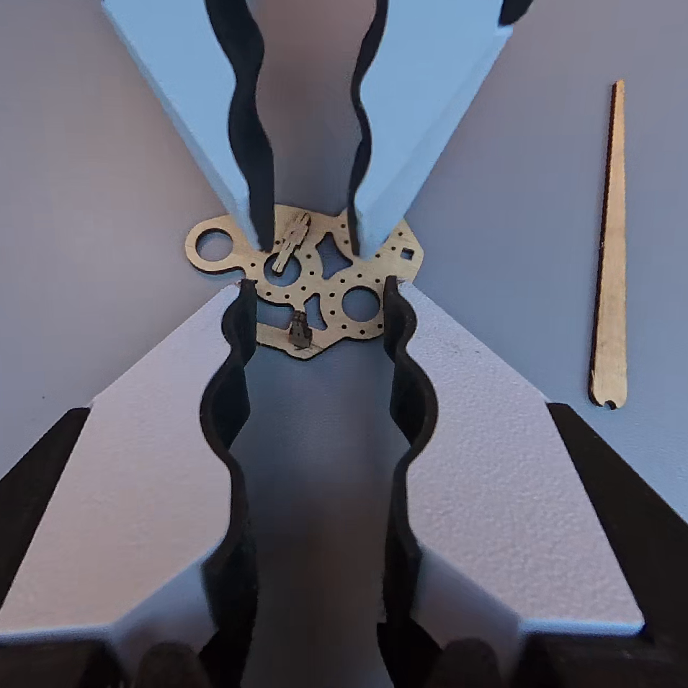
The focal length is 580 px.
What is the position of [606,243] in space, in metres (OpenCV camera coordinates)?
(0.073, -0.029, 0.165)

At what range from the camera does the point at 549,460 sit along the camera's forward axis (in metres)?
0.085

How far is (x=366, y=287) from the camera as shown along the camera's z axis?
0.157 m

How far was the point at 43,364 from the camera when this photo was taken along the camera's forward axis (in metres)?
0.147

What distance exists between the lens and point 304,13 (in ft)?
0.612

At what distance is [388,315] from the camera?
0.130 meters

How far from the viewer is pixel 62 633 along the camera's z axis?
0.204 ft

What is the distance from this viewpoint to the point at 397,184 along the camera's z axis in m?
0.121

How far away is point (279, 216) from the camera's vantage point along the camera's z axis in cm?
16.3

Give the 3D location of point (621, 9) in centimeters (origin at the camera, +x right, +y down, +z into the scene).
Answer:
(9.2, -11.2, 19.5)

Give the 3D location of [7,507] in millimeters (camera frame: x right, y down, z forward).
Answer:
(-45, 22, 76)

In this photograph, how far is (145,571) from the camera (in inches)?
2.69
